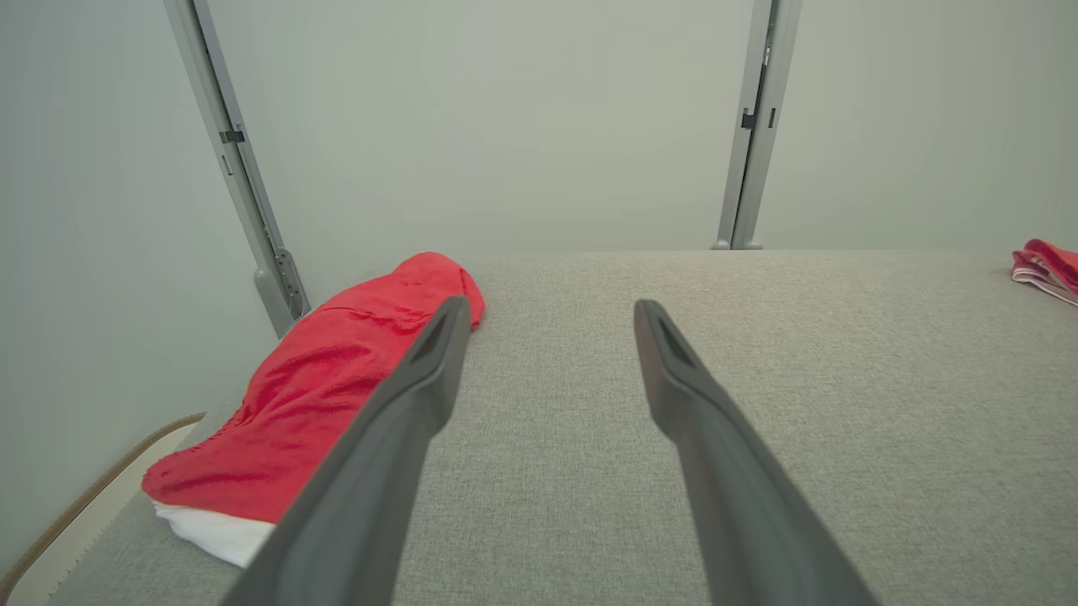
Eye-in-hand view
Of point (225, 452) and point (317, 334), point (225, 452) is lower.
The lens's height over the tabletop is 22.1cm.
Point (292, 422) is 3.2cm above the tabletop.
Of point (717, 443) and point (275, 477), point (275, 477) is lower.
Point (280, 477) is 1.6cm above the tabletop.
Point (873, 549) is 0.0cm above the tabletop.
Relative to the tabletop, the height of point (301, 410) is 3.6cm.
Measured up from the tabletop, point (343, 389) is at 3.6cm.
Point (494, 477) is 0.0cm above the tabletop.
